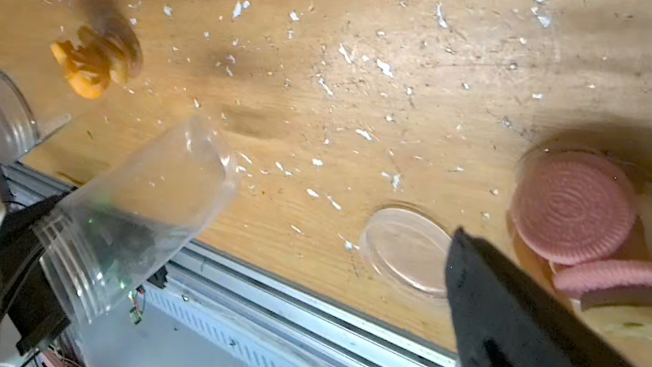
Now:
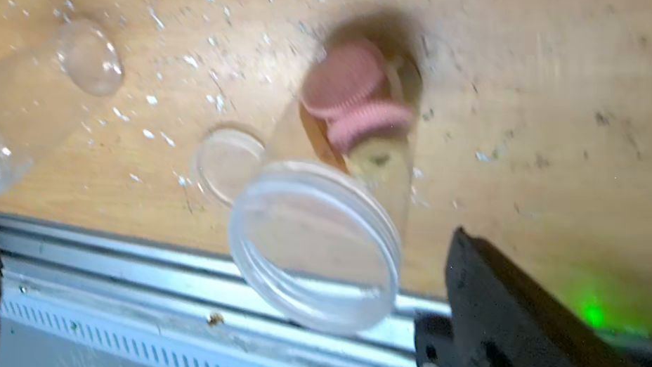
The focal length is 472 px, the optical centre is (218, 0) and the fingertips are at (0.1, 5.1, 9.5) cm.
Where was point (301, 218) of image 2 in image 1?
out of view
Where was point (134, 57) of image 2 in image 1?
[299, 118]
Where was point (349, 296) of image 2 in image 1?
out of view
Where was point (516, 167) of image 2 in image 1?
out of view
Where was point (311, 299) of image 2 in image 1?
out of view
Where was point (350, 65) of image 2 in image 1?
[586, 197]
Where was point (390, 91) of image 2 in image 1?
[645, 238]
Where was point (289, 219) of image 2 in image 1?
out of view
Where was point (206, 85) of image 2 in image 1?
[381, 161]
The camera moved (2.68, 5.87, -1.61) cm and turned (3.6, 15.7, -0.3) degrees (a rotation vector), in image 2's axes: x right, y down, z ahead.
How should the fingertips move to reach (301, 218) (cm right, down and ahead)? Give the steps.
Match in image 1: out of view, so can't triangulate
Estimated depth ~ 16.8 cm
Right of the camera ~ 2.9 cm
Down from the camera ~ 7.2 cm
Offset = (right, down, depth) - fingertips = (2.9, 7.2, 16.8) - (0.1, 5.1, 9.5) = (2.8, 2.1, 7.3) cm
Would the fingertips close on that exact spot? no
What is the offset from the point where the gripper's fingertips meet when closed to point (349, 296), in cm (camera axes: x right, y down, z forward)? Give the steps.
Match in image 1: out of view, so can't triangulate
Estimated depth ~ 16.8 cm
Right of the camera ~ 4.7 cm
Down from the camera ~ 9.8 cm
Offset = (right, down, depth) - fingertips = (4.7, 9.8, 16.8) - (0.1, 5.1, 9.5) = (4.6, 4.7, 7.3) cm
Would the fingertips close on that exact spot? no
